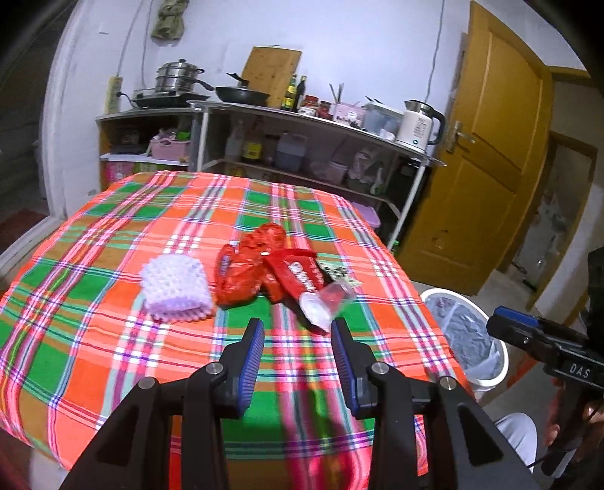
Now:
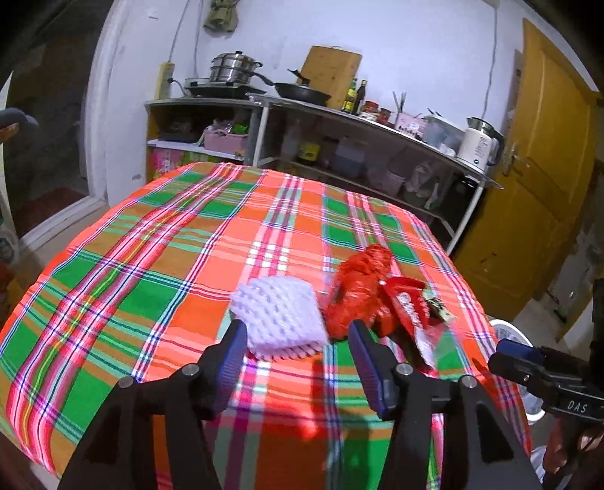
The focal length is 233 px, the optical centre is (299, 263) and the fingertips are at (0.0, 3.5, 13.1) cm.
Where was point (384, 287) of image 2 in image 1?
[266, 257]
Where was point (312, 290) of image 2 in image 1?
[199, 264]
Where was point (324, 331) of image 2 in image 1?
[209, 296]
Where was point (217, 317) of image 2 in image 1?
[134, 294]
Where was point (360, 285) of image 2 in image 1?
[243, 257]
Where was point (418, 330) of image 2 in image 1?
[309, 295]
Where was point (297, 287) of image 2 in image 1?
[182, 261]
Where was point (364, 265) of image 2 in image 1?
[249, 240]
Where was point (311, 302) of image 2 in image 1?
[195, 273]
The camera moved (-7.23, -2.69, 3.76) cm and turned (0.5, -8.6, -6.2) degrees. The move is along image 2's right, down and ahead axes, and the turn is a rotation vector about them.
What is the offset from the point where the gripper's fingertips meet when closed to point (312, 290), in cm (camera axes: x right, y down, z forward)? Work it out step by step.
In image 1: (199, 264)
Lens distortion: too large to triangulate
Depth ≈ 18.0 cm
Right of the camera = (x - centre x) · depth / focal length = (312 - 299) · 18.0 / 233 = 1.0 cm
Down from the camera = (y - centre y) · depth / focal length = (290 - 263) · 18.0 / 233 = 2.1 cm
From the fingertips = (right, down, depth) - fingertips = (1.0, 2.1, 18.0) - (0.0, 3.5, 13.1) = (1.0, -1.4, 4.9) cm
If I closed now, would that point be between the fingertips? no
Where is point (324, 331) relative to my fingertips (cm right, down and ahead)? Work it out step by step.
In image 1: (209, 296)
Lens distortion: too large to triangulate
Depth ≈ 16.6 cm
Right of the camera ≈ 1.9 cm
Down from the camera ≈ 5.0 cm
From the fingertips = (right, down, depth) - fingertips = (1.9, 5.0, 16.6) - (0.0, 3.5, 13.1) = (1.9, 1.5, 3.5) cm
If I closed now, would that point be between the fingertips? no
